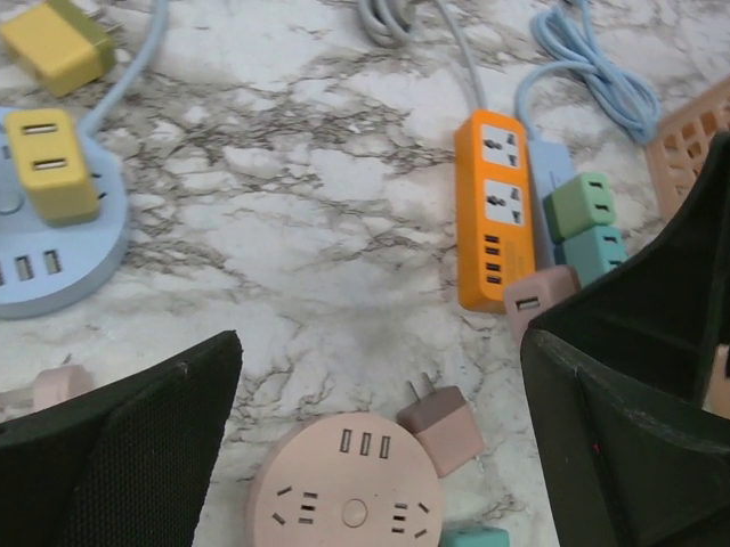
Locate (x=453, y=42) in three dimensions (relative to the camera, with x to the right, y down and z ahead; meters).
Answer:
(0.081, -0.210, 0.445)

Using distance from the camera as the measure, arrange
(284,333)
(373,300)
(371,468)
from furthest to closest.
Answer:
1. (373,300)
2. (284,333)
3. (371,468)

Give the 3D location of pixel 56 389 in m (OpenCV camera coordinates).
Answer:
(-0.143, 0.054, 0.241)

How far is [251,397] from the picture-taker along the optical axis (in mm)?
299

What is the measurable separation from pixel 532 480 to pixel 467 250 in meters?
0.172

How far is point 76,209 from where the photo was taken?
0.254 meters

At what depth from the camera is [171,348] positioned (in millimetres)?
294

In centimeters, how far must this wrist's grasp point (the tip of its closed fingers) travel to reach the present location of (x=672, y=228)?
11.6

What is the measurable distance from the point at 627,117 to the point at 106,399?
1.717 ft

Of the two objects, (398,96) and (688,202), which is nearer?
(688,202)

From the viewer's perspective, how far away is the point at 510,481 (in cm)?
33.5

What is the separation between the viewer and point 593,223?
1.107 ft

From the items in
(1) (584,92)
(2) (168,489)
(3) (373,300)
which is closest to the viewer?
(2) (168,489)

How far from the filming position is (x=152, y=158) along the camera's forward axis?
32.3 centimetres

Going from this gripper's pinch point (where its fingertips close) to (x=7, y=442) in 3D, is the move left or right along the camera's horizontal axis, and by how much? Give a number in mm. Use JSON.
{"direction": "left", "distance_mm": 53}

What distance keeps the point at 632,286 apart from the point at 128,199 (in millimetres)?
282

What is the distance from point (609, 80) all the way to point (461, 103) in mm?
173

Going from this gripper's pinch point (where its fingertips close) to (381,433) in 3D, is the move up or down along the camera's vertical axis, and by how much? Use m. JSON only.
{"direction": "down", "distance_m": 0.073}

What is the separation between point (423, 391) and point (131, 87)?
27.8 cm

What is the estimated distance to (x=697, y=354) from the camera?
0.566ft

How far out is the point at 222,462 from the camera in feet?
0.931

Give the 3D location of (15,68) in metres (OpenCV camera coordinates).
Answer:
(-0.209, -0.123, 0.314)

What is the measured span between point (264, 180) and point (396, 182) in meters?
0.099

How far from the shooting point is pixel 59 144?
235 millimetres

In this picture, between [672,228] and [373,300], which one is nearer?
[672,228]

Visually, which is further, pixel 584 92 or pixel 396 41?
pixel 584 92

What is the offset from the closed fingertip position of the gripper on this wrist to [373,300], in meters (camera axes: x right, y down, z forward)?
(0.002, -0.002, 0.195)
